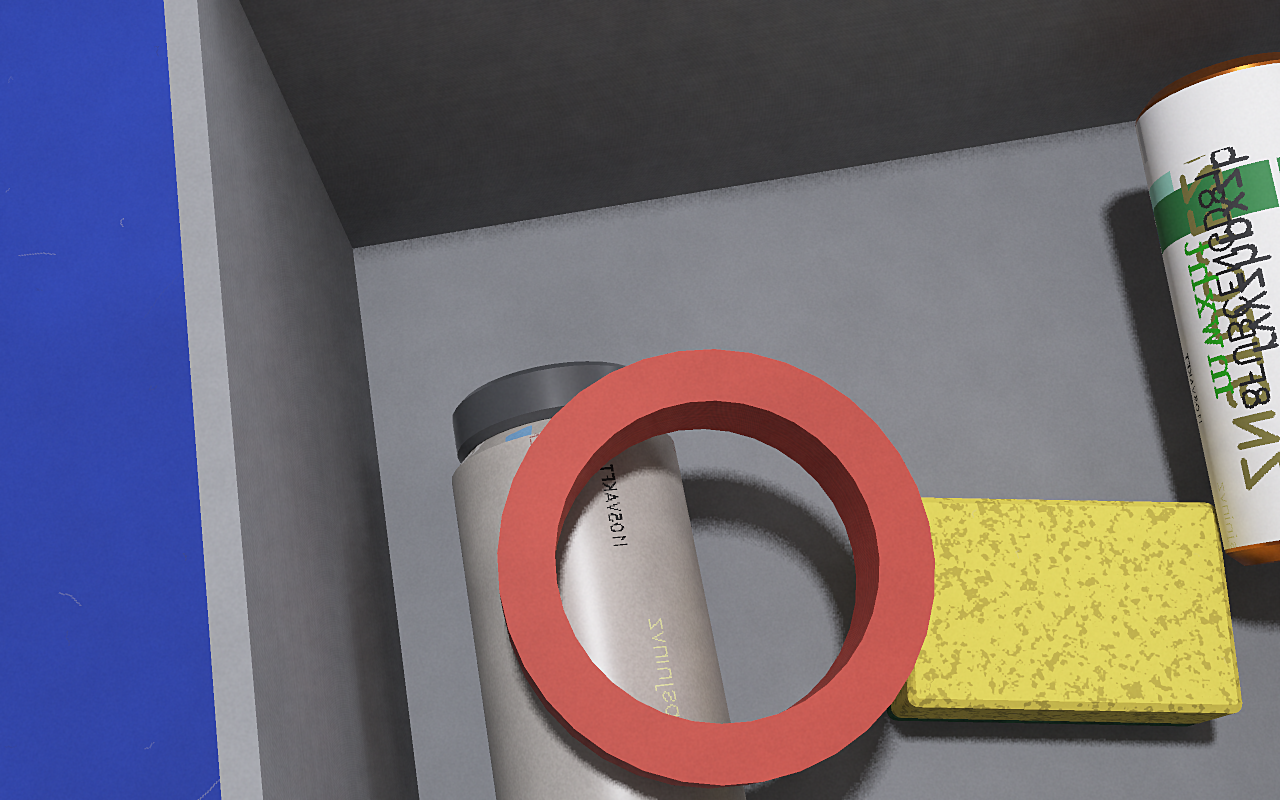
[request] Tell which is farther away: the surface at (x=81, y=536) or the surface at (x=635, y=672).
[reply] surface at (x=81, y=536)
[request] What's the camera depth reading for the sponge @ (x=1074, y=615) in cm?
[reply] 35.6
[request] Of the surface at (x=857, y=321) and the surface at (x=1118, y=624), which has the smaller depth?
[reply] surface at (x=1118, y=624)
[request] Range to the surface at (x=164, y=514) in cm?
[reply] 40.5
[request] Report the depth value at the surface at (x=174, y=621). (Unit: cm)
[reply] 39.3
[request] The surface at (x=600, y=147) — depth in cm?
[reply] 40.1
